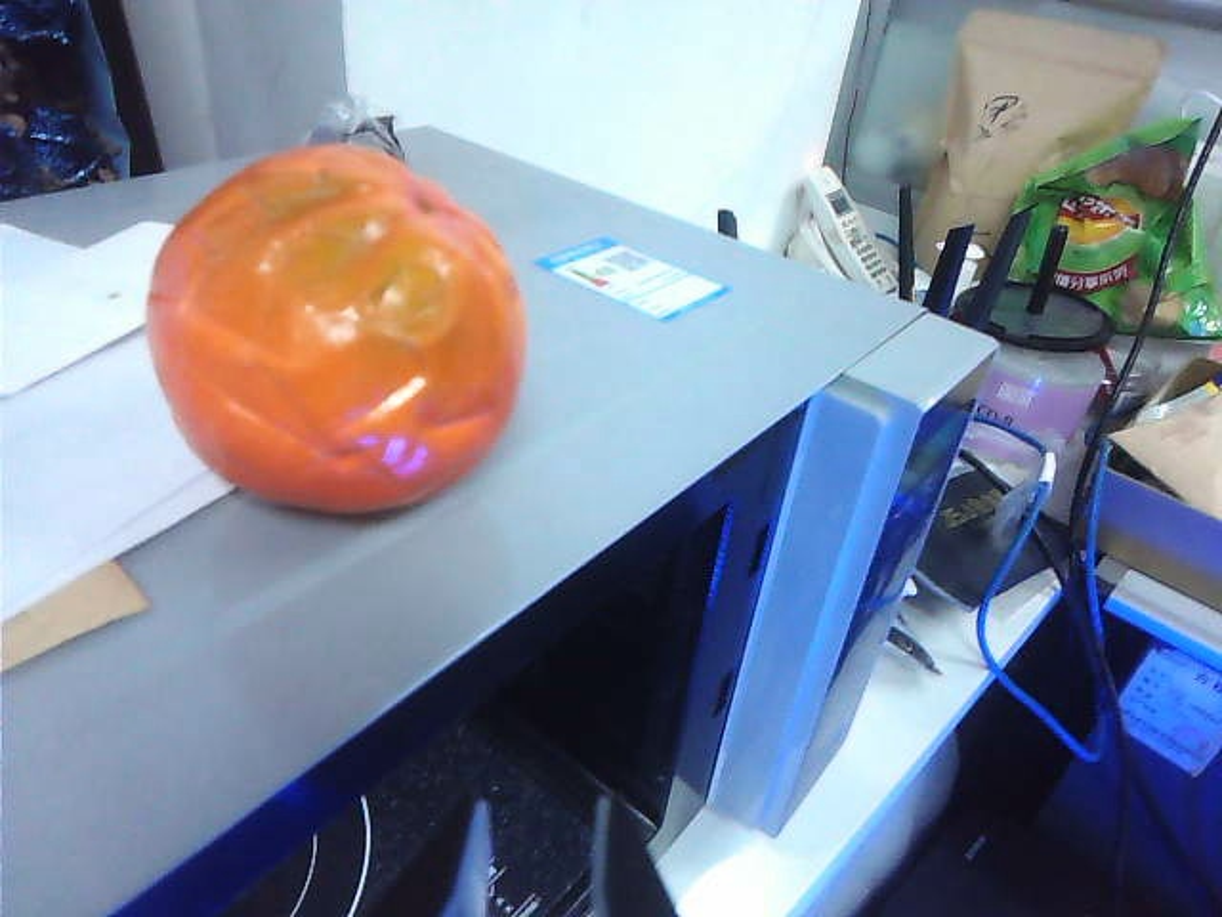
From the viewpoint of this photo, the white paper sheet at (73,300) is 26 cm away.
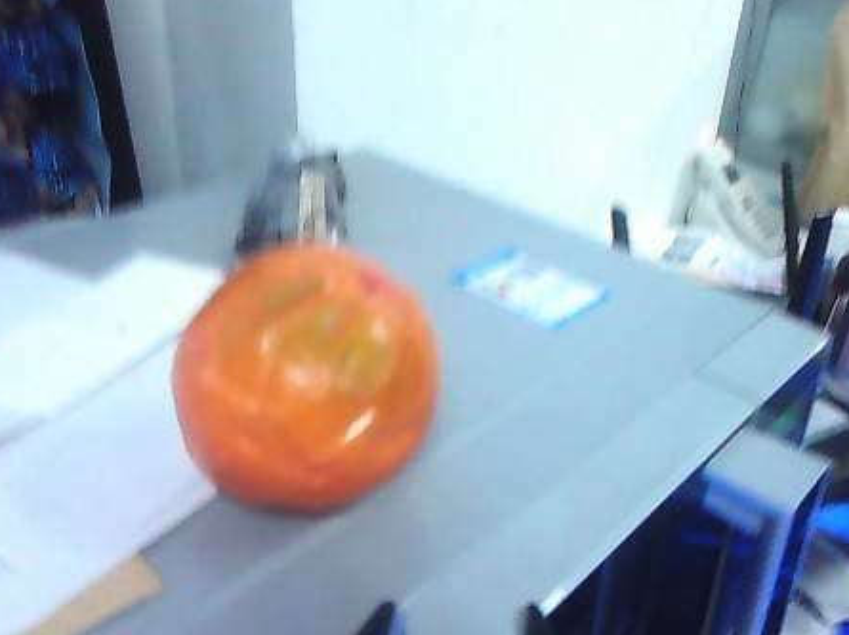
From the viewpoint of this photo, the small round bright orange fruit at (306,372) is 23 cm away.
